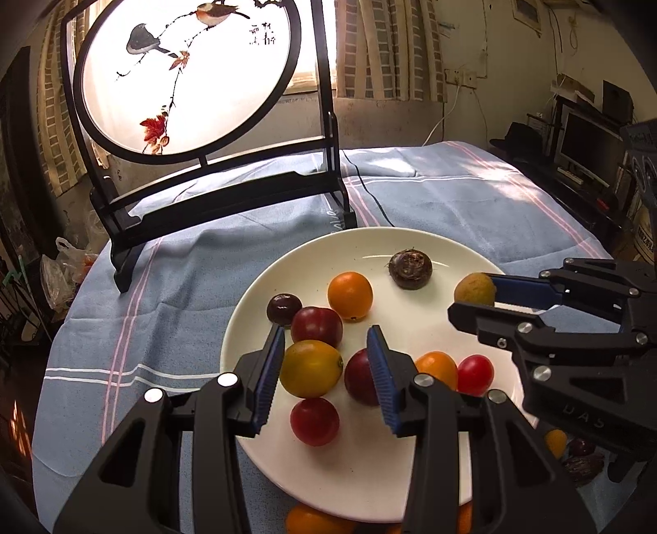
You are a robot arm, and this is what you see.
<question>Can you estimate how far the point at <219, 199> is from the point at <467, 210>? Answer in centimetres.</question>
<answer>36.7 cm</answer>
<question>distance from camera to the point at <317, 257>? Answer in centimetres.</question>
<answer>24.8 cm</answer>
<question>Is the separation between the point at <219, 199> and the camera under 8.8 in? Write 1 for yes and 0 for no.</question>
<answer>0</answer>
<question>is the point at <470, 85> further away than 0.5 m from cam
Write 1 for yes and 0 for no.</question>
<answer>1</answer>
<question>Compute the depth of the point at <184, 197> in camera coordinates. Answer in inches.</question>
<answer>17.2 in</answer>
